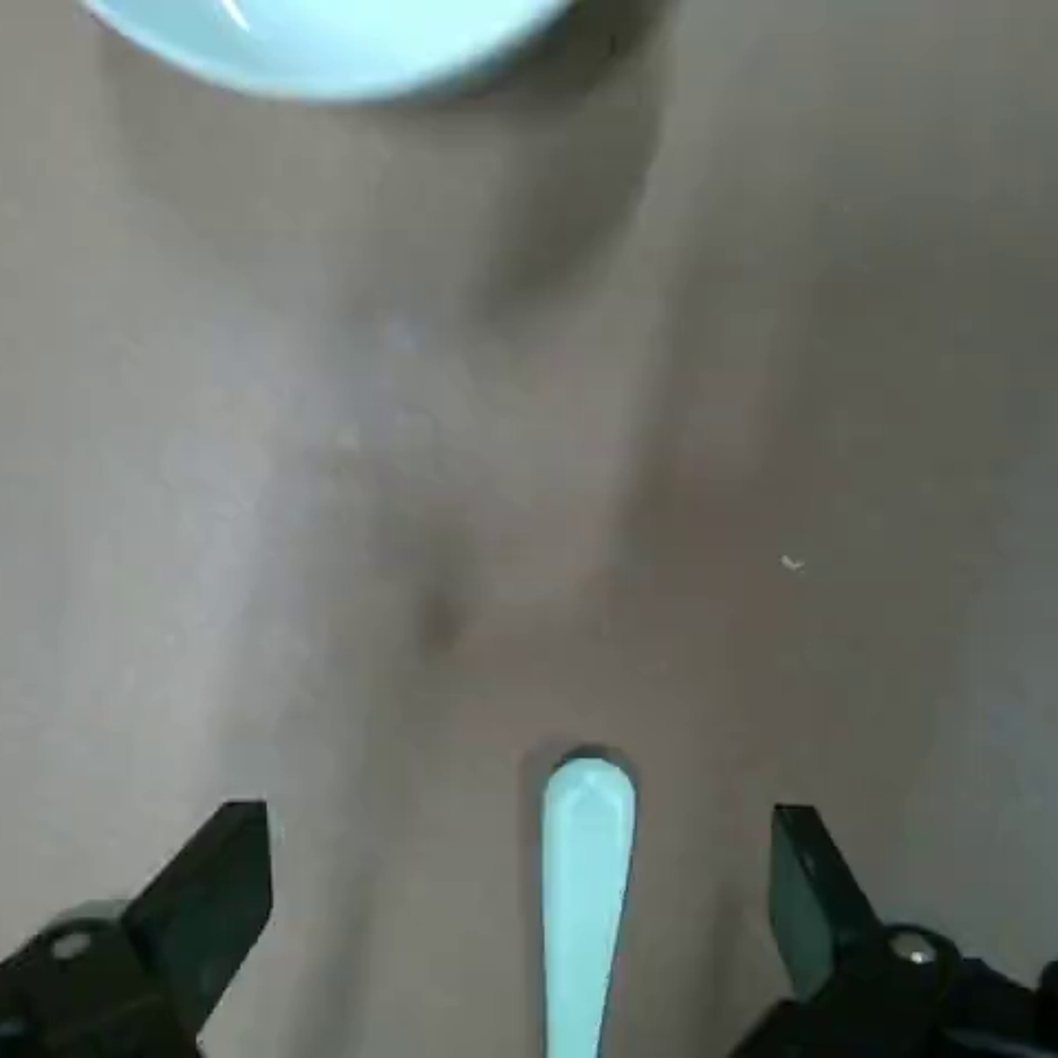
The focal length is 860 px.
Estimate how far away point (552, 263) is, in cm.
18.5
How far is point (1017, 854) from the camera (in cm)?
21.0
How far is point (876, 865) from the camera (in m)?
0.211
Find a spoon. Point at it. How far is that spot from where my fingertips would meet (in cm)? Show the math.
Where the fingertips would meet: at (525, 818), depth: about 15.6 cm
Spoon: at (585, 904), depth: about 20.8 cm
Ahead = object depth - fingertip depth = 20.8 - 15.6 = 5.2 cm
Right of the fingertips: about 1.2 cm
Down from the fingertips: about 3.8 cm
Total distance = sqrt(ahead^2 + right^2 + down^2) = sqrt(5.2^2 + 1.2^2 + 3.8^2) = 6.6 cm
